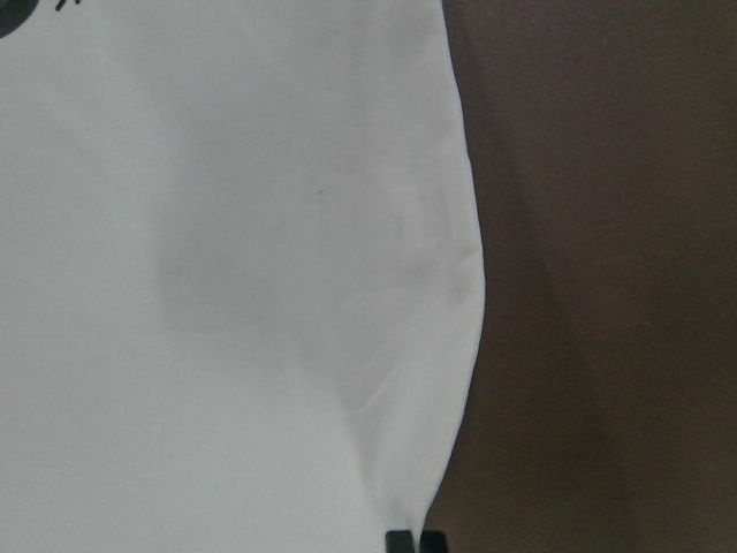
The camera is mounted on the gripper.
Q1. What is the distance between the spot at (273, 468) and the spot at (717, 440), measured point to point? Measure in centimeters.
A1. Close to 16.1 cm.

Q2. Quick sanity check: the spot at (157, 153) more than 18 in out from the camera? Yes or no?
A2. No.

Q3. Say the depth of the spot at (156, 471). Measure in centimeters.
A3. The depth is 21.8 cm.

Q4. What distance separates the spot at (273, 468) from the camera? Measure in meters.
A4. Roughly 0.209 m from the viewpoint.

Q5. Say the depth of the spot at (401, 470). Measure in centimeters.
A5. Roughly 19.3 cm.

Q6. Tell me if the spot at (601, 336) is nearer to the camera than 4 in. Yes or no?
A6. No.

